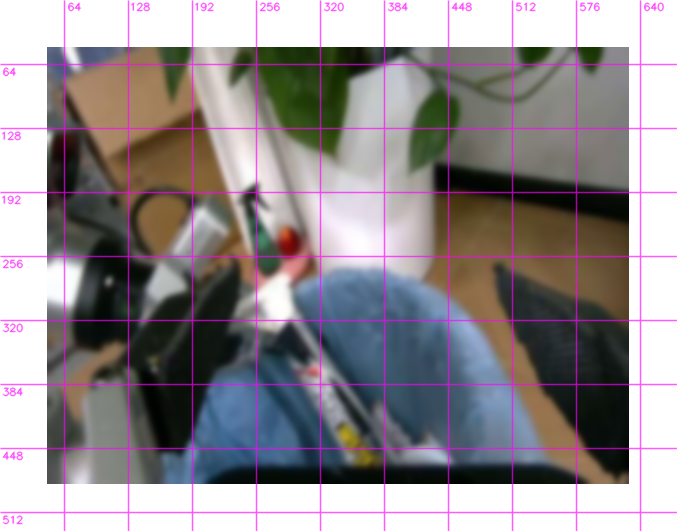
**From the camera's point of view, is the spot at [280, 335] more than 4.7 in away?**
yes

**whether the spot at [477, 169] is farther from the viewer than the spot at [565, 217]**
yes

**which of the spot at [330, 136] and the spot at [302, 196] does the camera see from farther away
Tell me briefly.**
The spot at [302, 196], by depth.

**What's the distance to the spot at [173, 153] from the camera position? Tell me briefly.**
The camera is 36.9 in from the spot at [173, 153].

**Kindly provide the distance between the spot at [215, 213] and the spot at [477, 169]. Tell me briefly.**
About 34.2 in.

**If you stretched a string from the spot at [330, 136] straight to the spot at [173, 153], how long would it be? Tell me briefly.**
They're about 27.8 in apart.

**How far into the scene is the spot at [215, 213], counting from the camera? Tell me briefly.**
Roughly 11.7 in from the viewpoint.

